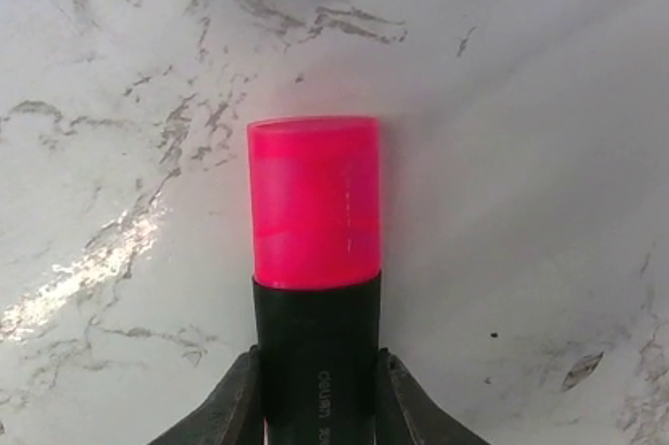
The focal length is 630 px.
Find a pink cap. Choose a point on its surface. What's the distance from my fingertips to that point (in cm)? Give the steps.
Where the fingertips would meet: pixel (321, 375), depth ~ 14.9 cm
Pink cap: pixel (311, 165), depth ~ 11.9 cm
Forward = object depth - fingertip depth = 11.9 - 14.9 = -3.0 cm
Right of the fingertips ~ -0.1 cm
Down from the fingertips ~ -4.4 cm
Distance = sqrt(forward**2 + right**2 + down**2) = sqrt((-3.0)**2 + (-0.1)**2 + (-4.4)**2) = 5.3 cm
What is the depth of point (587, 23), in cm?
13.3
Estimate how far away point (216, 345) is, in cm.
15.0
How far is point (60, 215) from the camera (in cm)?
13.5
